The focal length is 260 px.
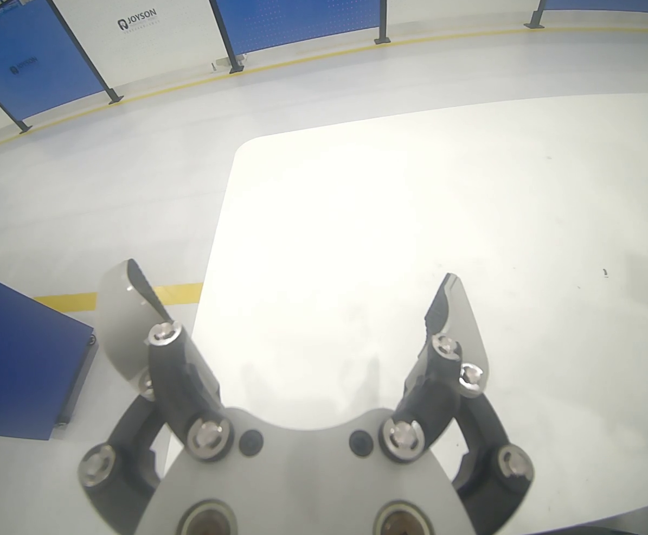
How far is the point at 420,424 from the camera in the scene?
0.228 feet

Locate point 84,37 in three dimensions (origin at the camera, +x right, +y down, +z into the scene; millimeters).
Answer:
(-2426, -2338, 2212)

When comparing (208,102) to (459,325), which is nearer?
(459,325)

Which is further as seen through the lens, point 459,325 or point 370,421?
point 459,325

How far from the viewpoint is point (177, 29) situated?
227.7cm

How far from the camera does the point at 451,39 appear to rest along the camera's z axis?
2.286 metres

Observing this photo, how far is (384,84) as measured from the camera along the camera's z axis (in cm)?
196.5

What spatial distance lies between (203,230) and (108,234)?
2.199 ft

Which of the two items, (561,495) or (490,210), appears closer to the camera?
(561,495)

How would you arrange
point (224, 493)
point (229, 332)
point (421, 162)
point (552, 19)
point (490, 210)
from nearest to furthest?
point (224, 493)
point (229, 332)
point (490, 210)
point (421, 162)
point (552, 19)

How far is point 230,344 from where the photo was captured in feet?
0.952

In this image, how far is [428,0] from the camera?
2.137m

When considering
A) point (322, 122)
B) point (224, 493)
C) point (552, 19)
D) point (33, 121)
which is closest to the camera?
point (224, 493)

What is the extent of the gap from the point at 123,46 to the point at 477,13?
11.414ft

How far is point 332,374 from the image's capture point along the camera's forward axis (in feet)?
0.859

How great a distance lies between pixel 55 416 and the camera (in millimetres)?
957

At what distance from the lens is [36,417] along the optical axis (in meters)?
0.875

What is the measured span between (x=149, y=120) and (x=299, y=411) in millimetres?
2967

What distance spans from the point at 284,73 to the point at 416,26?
1.347 m

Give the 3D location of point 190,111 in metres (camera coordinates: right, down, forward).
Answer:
(-1.209, -1.410, 2.214)

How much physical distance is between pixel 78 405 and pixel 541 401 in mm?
1586

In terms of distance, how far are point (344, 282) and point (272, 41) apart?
3154 mm

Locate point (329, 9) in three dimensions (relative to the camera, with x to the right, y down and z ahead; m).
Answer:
(0.059, -2.324, 2.191)
